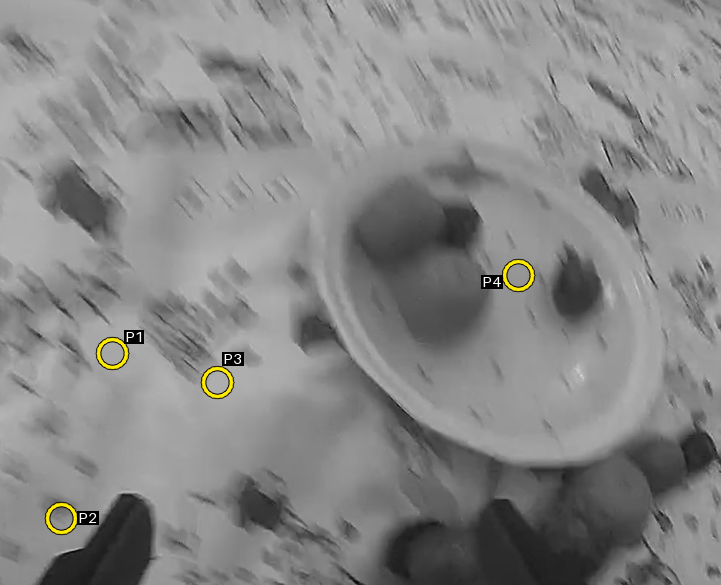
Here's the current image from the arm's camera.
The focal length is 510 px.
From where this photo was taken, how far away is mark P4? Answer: It's 28.5 cm away.
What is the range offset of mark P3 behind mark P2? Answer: Just about 5.3 cm.
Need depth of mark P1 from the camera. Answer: About 19.8 cm from the camera.
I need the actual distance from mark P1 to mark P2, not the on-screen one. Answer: approx 7.5 cm
